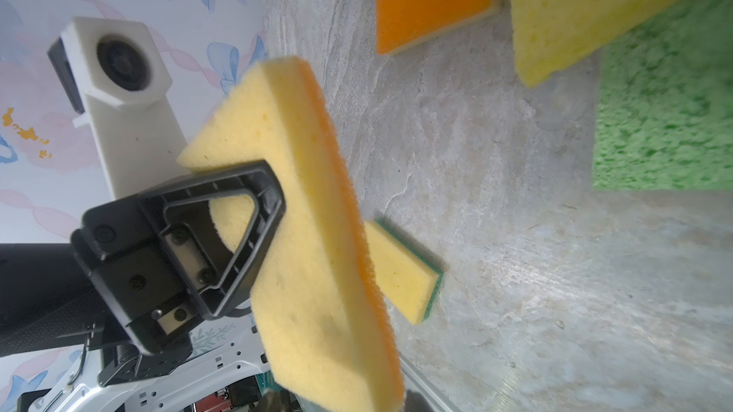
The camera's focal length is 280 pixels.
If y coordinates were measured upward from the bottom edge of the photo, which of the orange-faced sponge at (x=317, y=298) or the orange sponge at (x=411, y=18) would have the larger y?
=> The orange sponge
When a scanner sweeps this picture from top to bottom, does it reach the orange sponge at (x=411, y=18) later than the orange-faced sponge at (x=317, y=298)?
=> No
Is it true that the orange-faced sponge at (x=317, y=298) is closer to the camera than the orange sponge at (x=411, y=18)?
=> Yes
